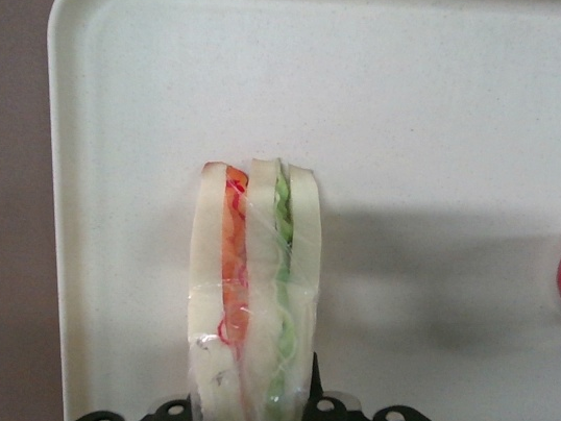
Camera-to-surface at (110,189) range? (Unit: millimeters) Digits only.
188

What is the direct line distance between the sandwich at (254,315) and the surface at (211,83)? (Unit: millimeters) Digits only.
105

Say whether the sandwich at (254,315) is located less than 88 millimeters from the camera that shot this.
no

